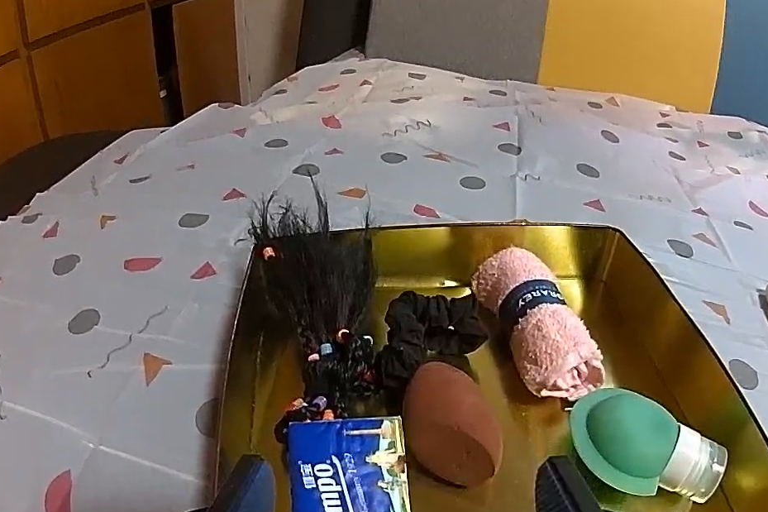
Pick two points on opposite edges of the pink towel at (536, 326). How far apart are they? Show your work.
Physical size ≈ 4.1 cm
Opposite edges: (510, 341), (569, 308)
Apparent size = √((569 - 510)² + (341 - 308)²) = 68 px
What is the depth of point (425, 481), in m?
0.264
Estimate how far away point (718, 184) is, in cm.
61.1
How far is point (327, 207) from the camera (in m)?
0.469
